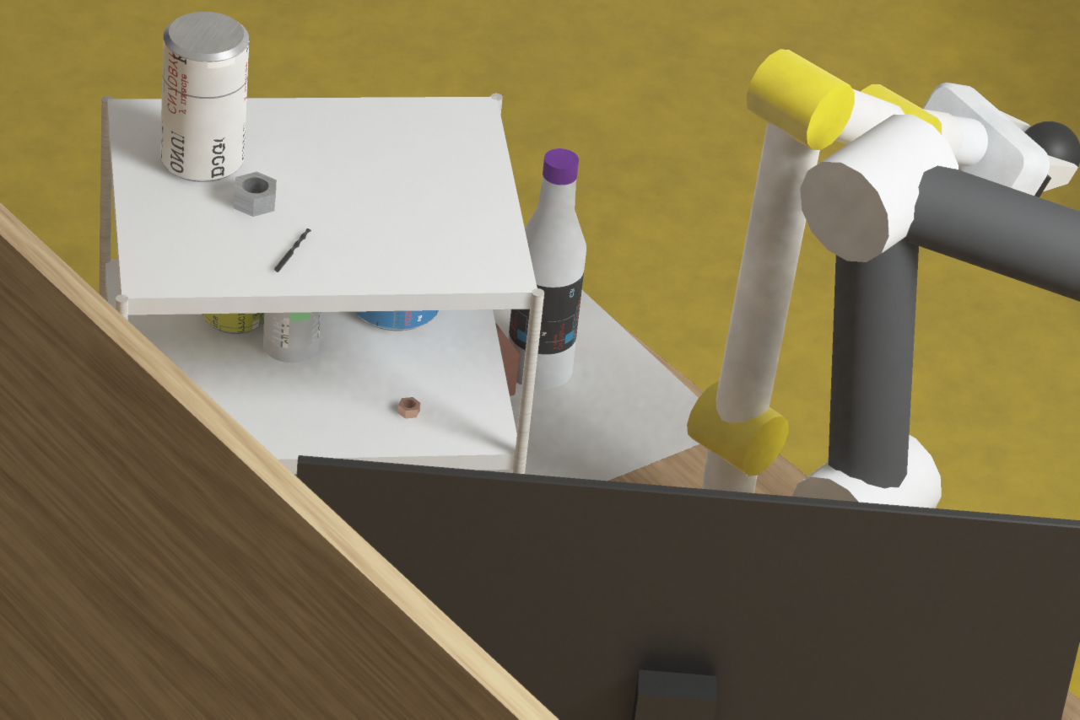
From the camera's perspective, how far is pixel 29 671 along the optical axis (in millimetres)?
2825

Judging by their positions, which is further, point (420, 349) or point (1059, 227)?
point (420, 349)

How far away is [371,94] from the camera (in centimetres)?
493.5

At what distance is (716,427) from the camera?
3.066 metres

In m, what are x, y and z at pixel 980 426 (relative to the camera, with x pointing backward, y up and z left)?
(-4.502, -0.080, -0.529)

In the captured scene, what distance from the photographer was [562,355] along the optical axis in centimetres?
330.4

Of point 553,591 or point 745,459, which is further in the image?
point 745,459

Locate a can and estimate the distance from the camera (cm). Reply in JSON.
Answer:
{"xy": [204, 96], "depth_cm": 288.7}

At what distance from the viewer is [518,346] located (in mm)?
3302

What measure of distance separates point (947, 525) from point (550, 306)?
775mm

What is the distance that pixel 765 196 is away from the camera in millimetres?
2931

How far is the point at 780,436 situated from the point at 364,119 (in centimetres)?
43.0

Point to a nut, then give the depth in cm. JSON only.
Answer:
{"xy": [255, 194], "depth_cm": 290.9}

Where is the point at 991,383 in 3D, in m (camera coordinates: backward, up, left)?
(-4.569, -0.028, -0.551)

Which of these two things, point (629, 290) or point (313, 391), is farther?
point (629, 290)

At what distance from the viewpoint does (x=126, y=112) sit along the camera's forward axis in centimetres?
300.8

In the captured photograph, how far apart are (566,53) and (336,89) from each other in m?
0.329

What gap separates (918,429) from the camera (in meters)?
4.487

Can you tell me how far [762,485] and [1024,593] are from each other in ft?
2.208
